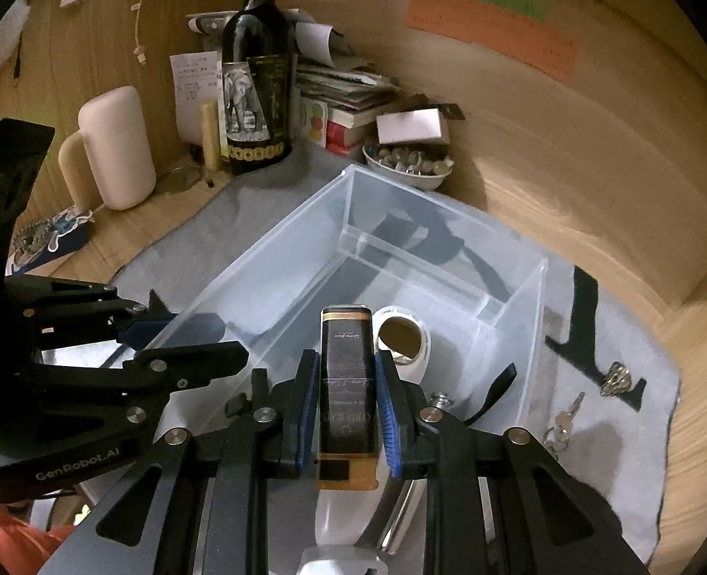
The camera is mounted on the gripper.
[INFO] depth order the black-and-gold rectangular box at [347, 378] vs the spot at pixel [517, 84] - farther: The spot at pixel [517, 84].
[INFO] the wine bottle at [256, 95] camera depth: 0.217 m.
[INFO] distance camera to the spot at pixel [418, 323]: 0.171 m.
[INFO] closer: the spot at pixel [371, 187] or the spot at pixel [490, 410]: The spot at pixel [490, 410].
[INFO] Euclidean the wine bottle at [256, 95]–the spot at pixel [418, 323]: 0.242 m.
